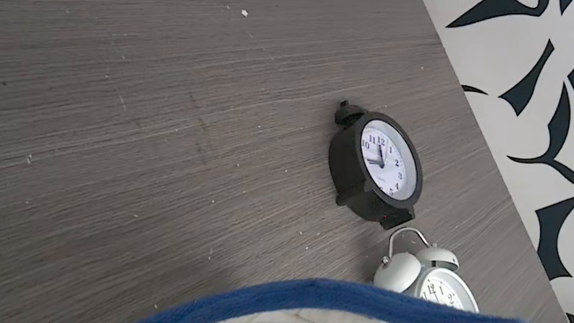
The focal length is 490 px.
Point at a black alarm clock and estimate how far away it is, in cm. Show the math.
Position in the image: (373, 162)
Opposite edges: (361, 216), (387, 116)
Size in pixels = sqrt((387 - 361)^2 + (216 - 116)^2) = 103 px
Real size: about 10.8 cm
Depth = focal length * real size / size in pixels = 490 * 10.8 / 103 = 51.4 cm
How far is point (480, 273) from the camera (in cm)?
62.4
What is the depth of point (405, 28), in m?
0.713
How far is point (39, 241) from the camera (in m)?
0.307
